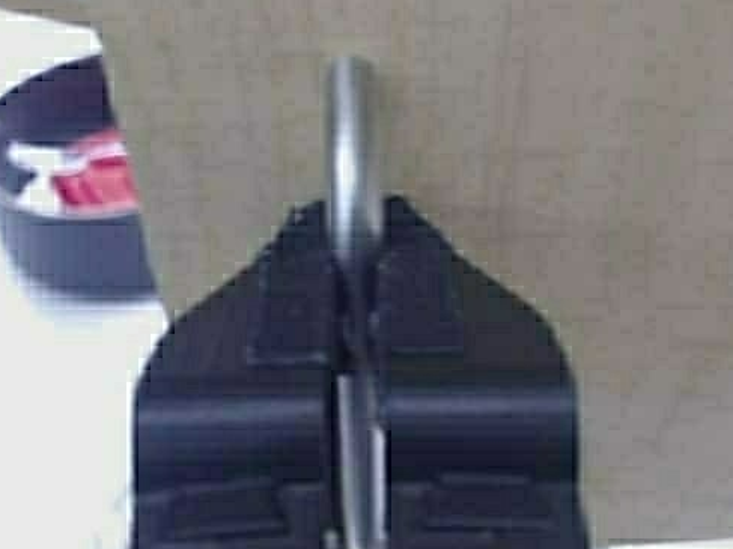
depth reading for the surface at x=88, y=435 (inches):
25.7
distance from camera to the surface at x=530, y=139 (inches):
10.4
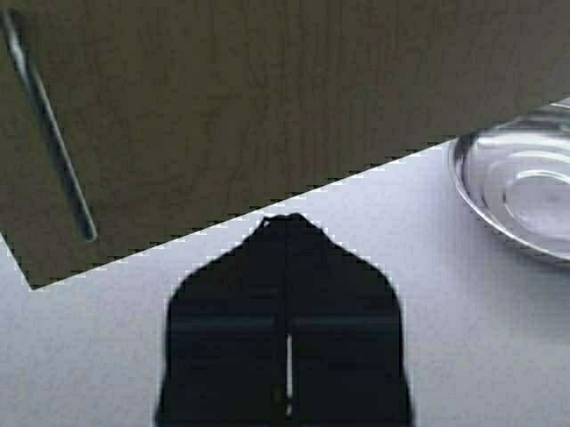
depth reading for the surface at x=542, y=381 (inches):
23.5
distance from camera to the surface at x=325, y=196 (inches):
30.1
